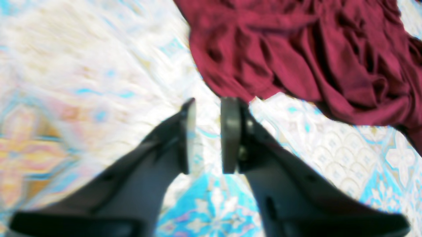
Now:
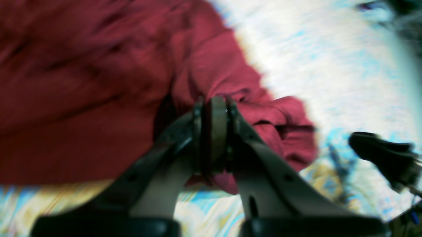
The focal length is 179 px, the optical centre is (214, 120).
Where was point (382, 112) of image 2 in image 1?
out of view
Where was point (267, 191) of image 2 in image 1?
on the gripper
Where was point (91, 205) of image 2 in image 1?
on the gripper
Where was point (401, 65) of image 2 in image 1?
out of view
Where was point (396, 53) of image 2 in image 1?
out of view
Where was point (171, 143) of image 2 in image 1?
on the gripper
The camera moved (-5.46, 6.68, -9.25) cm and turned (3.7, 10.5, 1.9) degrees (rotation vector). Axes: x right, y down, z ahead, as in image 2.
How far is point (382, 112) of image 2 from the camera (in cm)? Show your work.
Same point in image 1: out of view, so can't triangulate
Depth ≈ 51.7 cm
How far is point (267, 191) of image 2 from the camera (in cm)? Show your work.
Same point in image 1: it moves with the camera, so can't triangulate
Depth ≈ 6.4 cm
